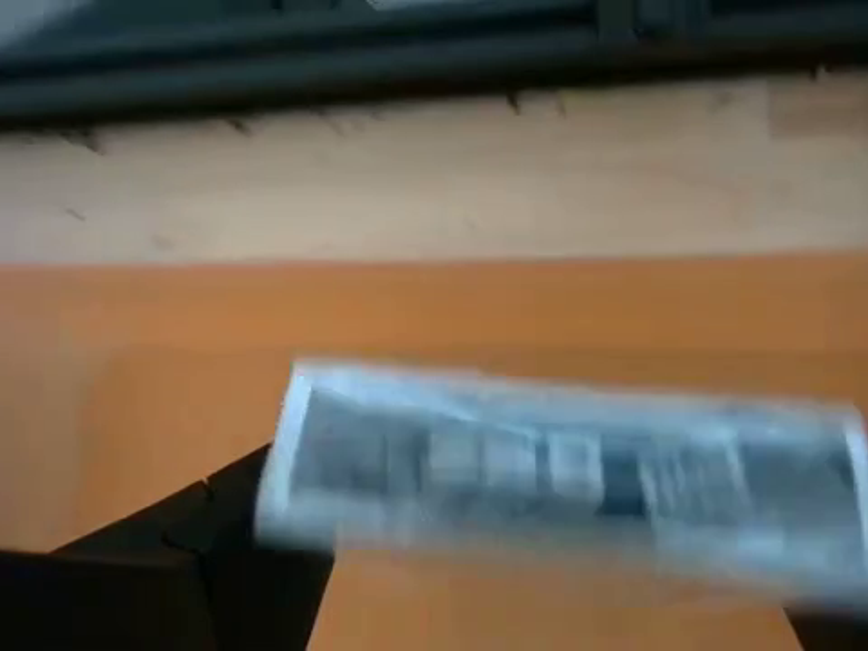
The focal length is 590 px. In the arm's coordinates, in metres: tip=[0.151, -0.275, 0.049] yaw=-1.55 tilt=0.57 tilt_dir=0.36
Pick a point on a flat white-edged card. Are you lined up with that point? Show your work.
Flat white-edged card: pixel (574, 474)
Going straight down, the gripper lands at: (536, 429)
Offset right in the image ~ 0.009 m
Offset up in the image ~ -0.006 m
Image right, in the arm's axes = (cos(yaw), sin(yaw)) = (cos(-1.55), sin(-1.55)) = (0.021, -1.000)
Image up, in the arm's axes = (-sin(yaw), cos(yaw)) = (1.000, 0.021)
Move = offset right * image right + offset up * image up = 0.009 * (0.021, -1.000) + (-0.006) * (1.000, 0.021) = (-0.006, -0.009) m
Target = tip + move = (0.151, -0.275) + (-0.006, -0.009) = (0.145, -0.284) m
Distance to move = sqrt((-0.006)**2 + (-0.009)**2) = 0.011 m
Lined up (within 0.02 m)? 0.011 < 0.02, so yes
